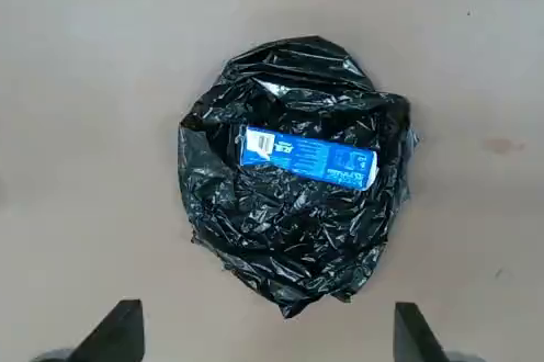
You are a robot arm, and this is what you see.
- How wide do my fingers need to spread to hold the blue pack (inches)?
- About 2.0 inches across.
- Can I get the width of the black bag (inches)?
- roughly 13.0 inches
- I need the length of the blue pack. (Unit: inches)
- I'd say 7.3 inches.
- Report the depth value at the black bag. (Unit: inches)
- 25.8 inches from the camera.
